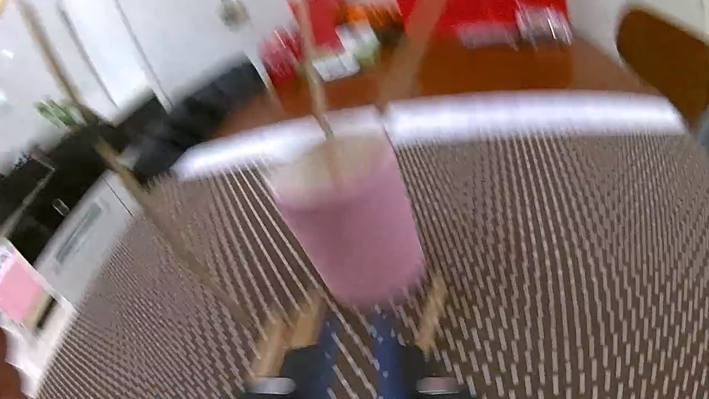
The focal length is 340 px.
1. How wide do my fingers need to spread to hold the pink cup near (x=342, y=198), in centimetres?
about 7.3 centimetres
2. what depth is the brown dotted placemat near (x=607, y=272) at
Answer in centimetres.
about 19.5 centimetres
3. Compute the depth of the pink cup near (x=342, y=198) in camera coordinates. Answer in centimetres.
about 17.7 centimetres
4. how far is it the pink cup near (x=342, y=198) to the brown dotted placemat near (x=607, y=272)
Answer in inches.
about 7.7 inches
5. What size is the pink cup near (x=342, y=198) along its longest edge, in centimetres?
about 11.9 centimetres
